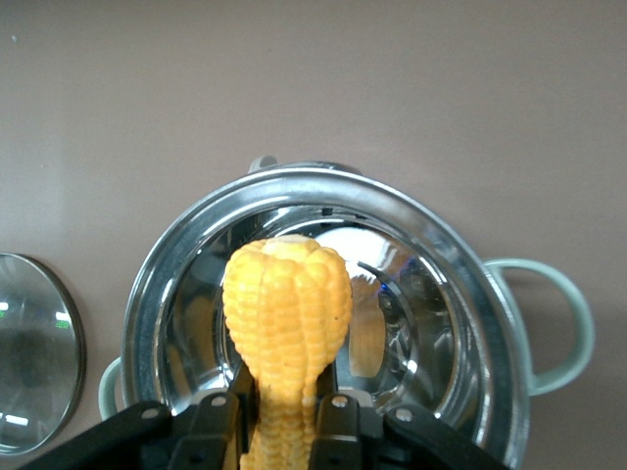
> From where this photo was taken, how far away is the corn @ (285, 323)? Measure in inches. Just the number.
5.1
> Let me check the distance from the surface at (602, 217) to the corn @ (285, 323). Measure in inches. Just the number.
11.1
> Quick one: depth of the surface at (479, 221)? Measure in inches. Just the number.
12.3
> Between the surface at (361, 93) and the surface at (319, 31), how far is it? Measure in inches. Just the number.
2.9
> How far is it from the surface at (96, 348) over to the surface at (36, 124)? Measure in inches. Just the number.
10.9
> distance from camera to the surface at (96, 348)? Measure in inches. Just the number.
16.7
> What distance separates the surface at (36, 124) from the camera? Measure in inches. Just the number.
17.8
